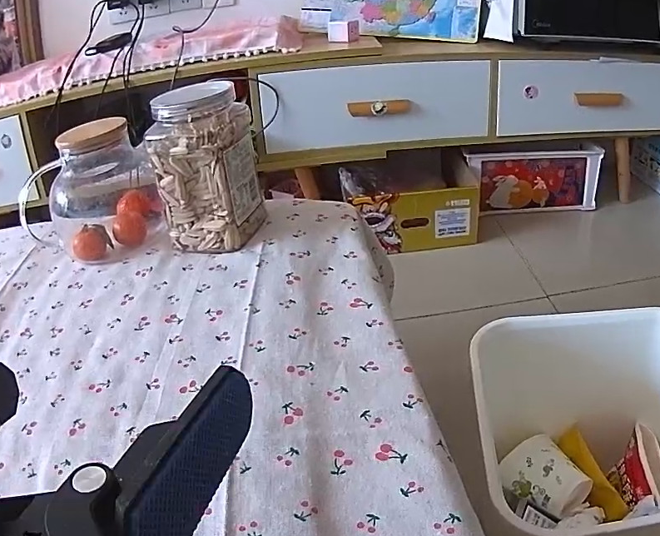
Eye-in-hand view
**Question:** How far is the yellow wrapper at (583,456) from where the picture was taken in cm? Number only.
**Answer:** 47.0

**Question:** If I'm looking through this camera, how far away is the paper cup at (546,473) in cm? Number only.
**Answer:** 44.7

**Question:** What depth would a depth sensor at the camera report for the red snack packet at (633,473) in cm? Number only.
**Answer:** 42.1

